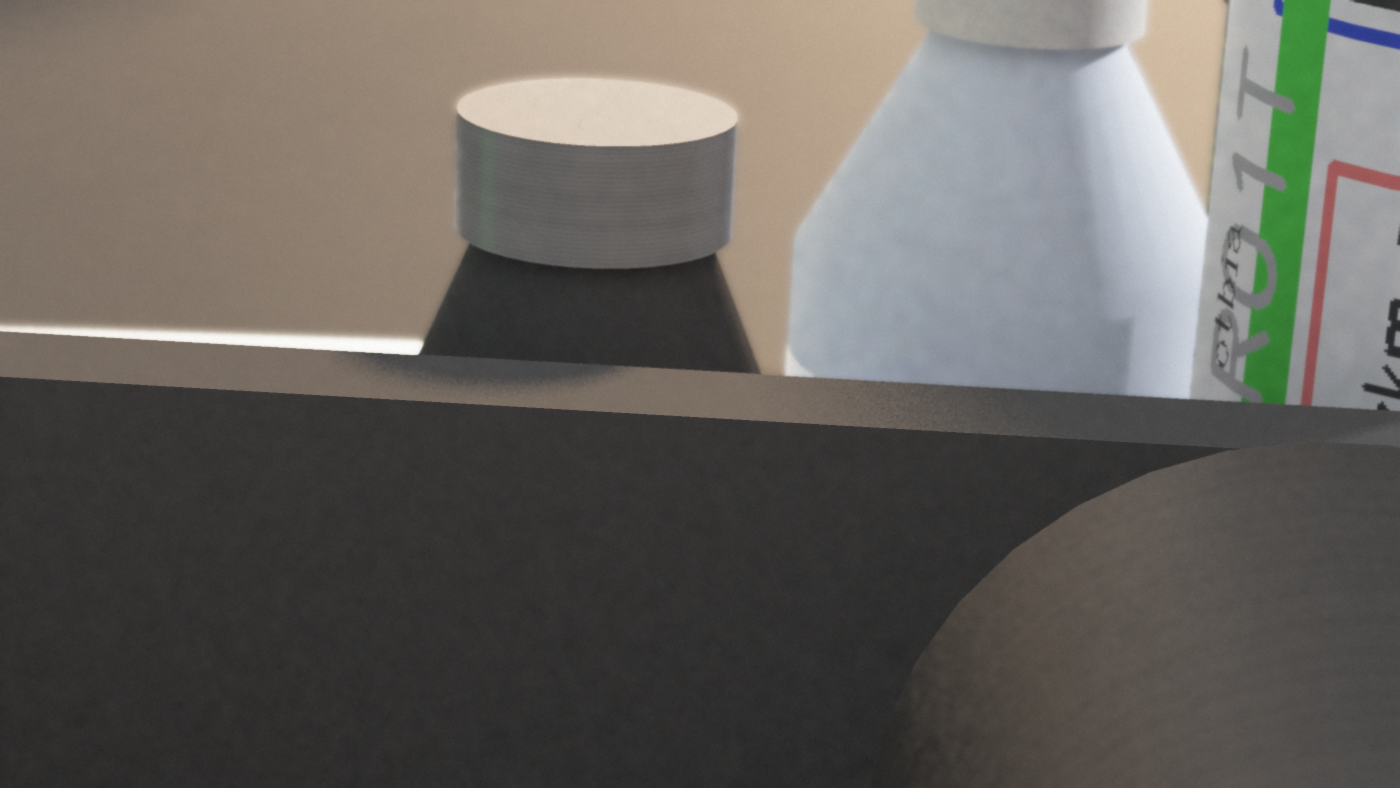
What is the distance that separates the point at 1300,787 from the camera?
0.197m

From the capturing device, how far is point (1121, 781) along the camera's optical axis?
0.678 ft

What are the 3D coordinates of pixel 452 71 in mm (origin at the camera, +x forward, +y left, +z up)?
(932, 74, 96)

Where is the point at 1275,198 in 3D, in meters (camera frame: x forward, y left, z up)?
(0.345, -0.063, 0.022)

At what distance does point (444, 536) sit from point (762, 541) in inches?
1.17

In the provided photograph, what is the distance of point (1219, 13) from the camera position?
3.492 ft

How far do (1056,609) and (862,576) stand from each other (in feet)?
0.203

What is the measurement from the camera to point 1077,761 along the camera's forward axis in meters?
0.212

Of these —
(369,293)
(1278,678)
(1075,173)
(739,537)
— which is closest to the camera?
(1278,678)

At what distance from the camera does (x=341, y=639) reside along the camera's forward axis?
29.5 cm

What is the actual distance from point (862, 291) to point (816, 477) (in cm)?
11.1

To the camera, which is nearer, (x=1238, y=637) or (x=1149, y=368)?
(x=1238, y=637)

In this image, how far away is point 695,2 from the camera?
104.2cm

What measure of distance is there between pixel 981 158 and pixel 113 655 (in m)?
0.143

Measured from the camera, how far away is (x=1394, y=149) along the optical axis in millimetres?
330

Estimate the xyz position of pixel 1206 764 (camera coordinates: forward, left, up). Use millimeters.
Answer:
(203, -33, -24)

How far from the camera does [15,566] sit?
0.295 meters

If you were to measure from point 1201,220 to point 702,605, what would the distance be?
13.8cm

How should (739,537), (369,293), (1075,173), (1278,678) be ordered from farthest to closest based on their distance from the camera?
(369,293) > (1075,173) > (739,537) > (1278,678)

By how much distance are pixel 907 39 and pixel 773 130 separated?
135 millimetres

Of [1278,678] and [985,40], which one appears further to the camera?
[985,40]

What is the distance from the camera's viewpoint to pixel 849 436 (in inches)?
11.28
